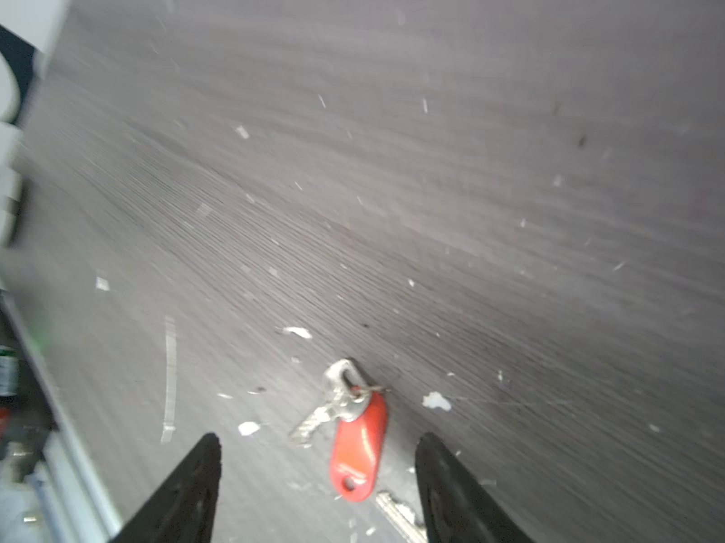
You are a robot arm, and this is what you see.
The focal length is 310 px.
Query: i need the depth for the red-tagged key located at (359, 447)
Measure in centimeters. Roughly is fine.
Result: 14
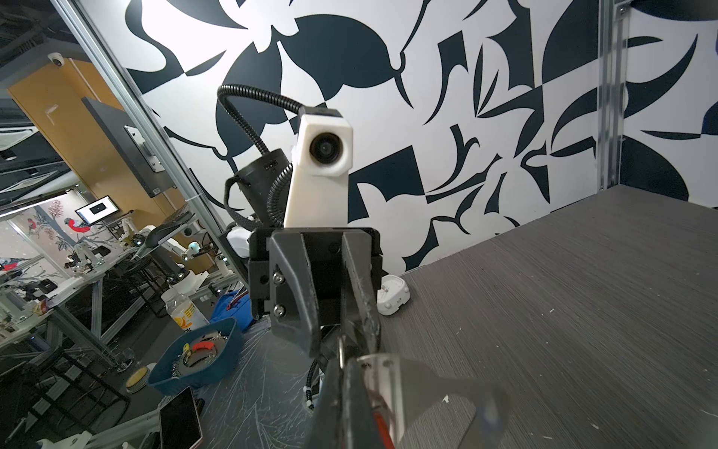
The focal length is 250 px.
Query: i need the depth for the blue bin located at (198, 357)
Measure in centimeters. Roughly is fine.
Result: 71
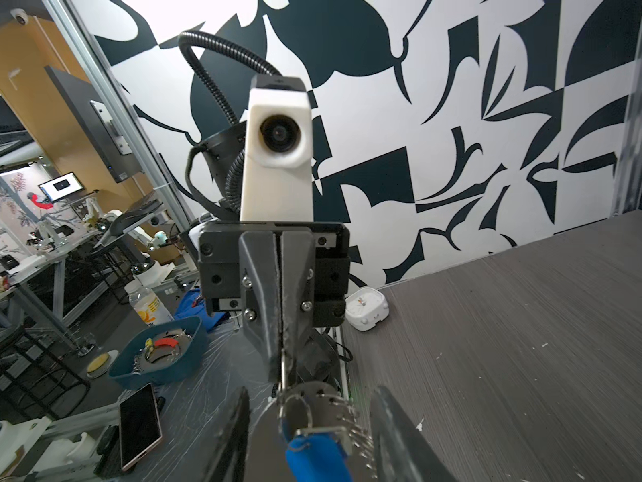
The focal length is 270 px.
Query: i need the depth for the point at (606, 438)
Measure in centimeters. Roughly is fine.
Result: 35
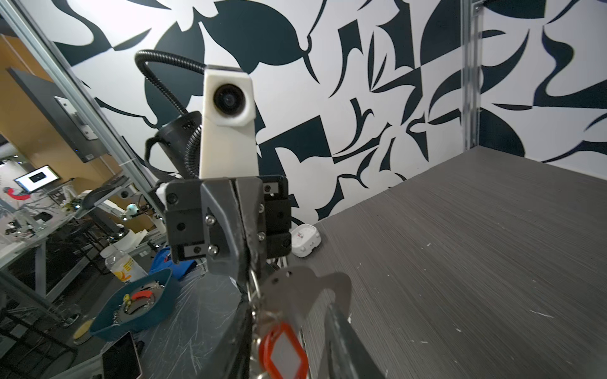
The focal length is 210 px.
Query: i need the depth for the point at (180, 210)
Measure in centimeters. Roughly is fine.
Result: 16
